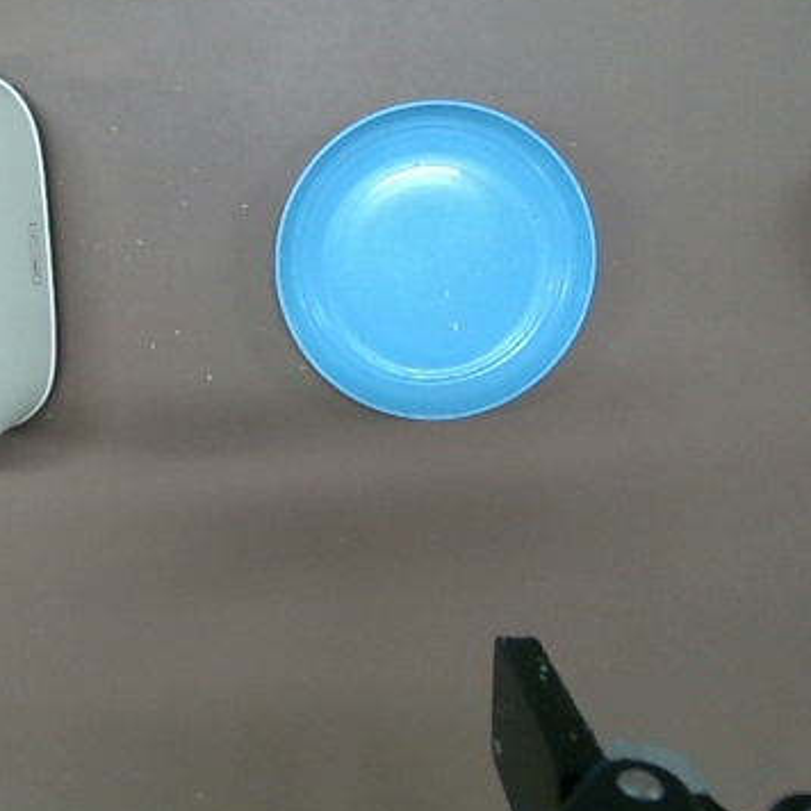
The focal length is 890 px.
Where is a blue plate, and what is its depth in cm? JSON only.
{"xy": [433, 254], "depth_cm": 56.3}
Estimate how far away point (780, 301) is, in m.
0.566
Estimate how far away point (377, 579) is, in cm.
60.3
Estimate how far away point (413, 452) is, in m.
0.589
